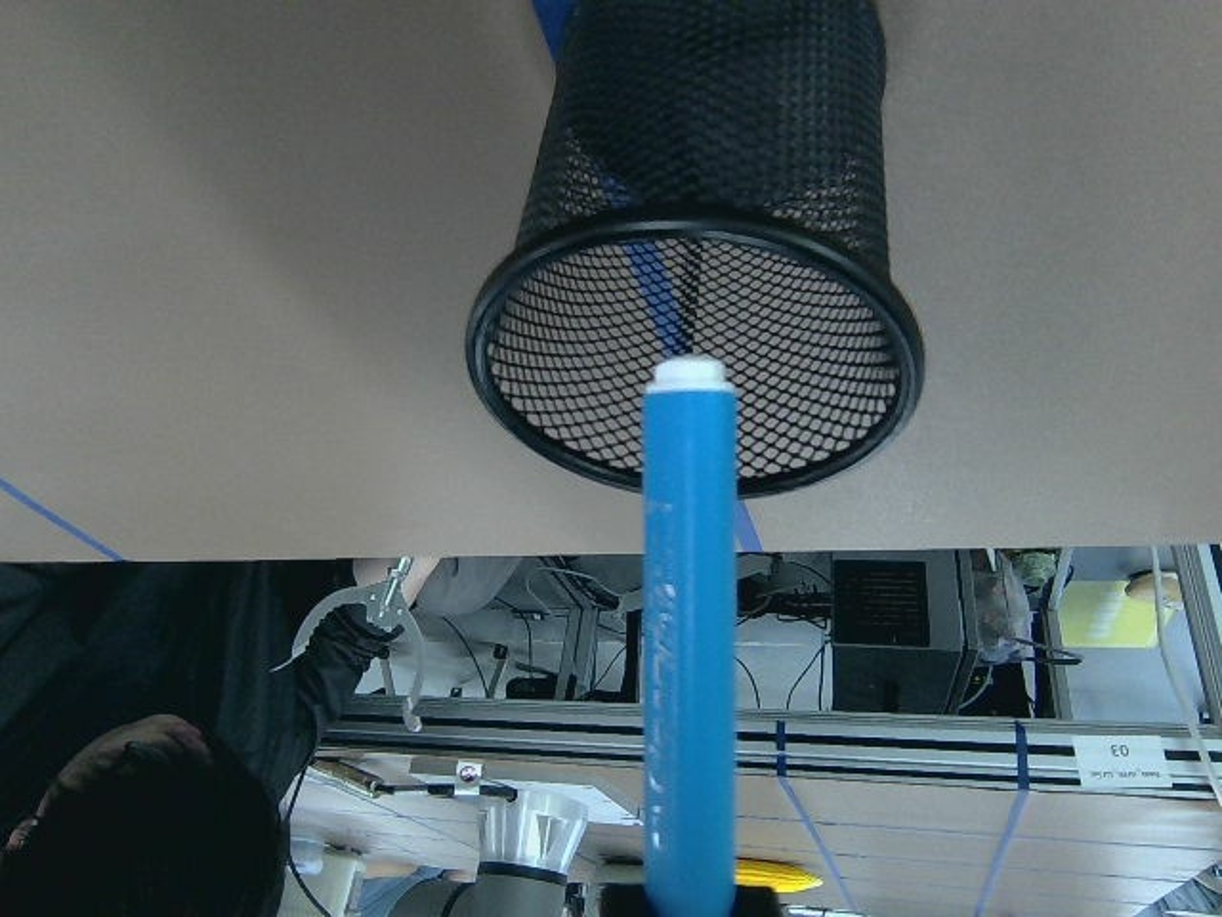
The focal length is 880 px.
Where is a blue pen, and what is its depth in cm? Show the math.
Position in the image: (686, 633)
Endpoints: (644, 636), (734, 636)
Span in pixels = 734 - 644 = 90 px
Real span ~ 1.3 cm
Depth = focal length * real span / span in pixels = 880 * 1.3 / 90 = 12.7 cm
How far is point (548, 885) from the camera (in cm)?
113.8
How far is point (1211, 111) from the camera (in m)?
0.220
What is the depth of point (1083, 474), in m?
0.361
